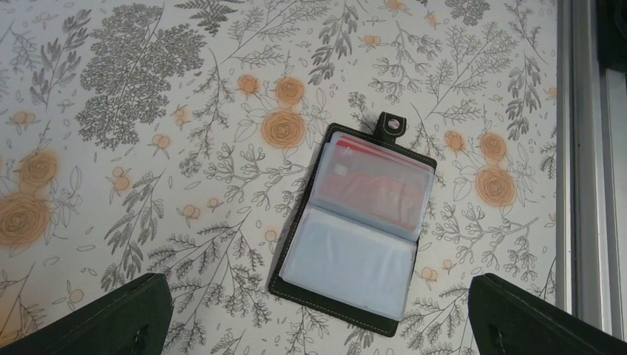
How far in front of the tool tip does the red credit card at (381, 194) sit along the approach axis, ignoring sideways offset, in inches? That'd be 6.5 in.
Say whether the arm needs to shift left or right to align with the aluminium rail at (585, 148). My answer: right.
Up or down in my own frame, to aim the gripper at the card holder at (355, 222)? You'd move down.
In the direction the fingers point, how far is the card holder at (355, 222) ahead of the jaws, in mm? I'd say 149 mm.
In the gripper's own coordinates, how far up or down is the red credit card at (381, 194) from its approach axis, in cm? The gripper should go 5.5 cm down.
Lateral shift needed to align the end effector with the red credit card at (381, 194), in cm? 5.1 cm right, approximately.
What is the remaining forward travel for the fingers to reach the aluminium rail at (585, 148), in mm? Roughly 233 mm ahead of the tips.
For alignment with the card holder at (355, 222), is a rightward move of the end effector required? Yes
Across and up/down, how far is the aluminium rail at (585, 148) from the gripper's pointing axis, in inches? It's 10.5 in right and 1.5 in down.
